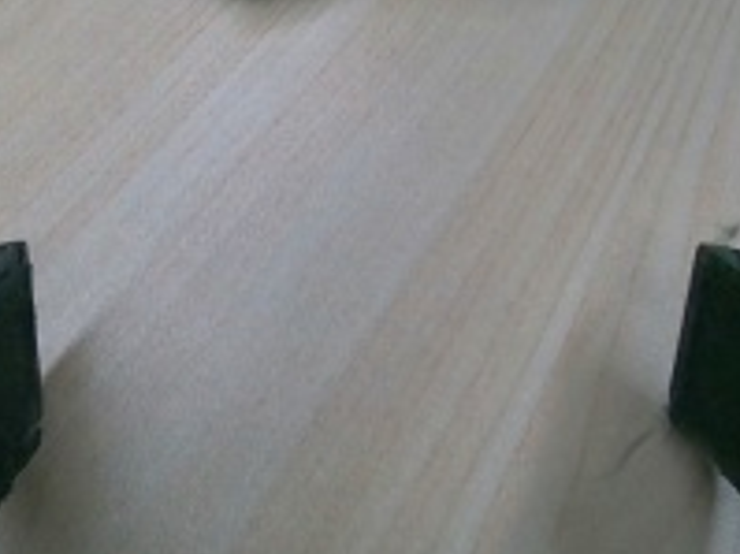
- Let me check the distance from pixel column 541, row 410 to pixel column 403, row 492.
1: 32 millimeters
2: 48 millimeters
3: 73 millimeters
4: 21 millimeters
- 4: 21 millimeters
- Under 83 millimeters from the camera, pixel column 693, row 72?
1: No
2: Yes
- 1: No
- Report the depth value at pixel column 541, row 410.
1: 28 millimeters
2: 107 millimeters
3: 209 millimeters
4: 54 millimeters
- 2: 107 millimeters
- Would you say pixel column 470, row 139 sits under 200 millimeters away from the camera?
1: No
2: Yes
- 2: Yes
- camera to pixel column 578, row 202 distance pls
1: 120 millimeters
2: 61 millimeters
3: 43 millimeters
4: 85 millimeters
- 1: 120 millimeters
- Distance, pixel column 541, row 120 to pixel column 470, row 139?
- 12 millimeters
